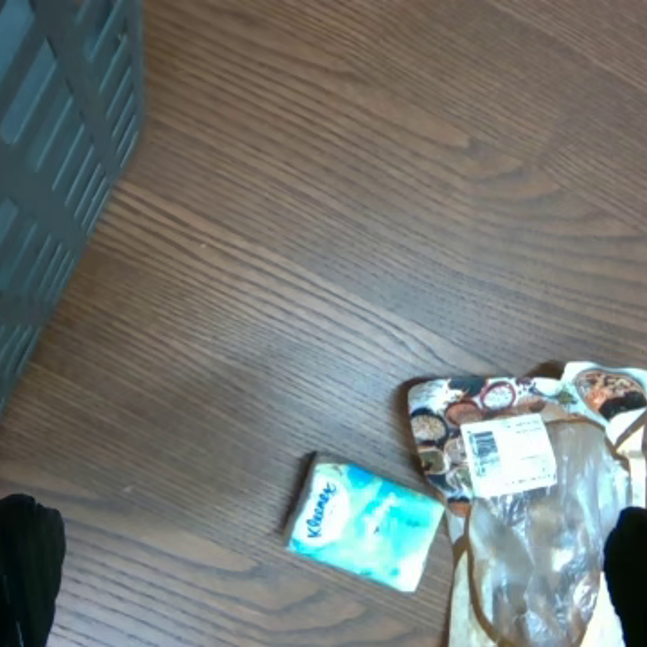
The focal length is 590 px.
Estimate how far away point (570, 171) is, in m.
0.376
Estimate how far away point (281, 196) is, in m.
0.343
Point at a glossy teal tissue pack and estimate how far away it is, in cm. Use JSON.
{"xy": [363, 522], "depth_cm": 30.9}
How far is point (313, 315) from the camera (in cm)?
34.2
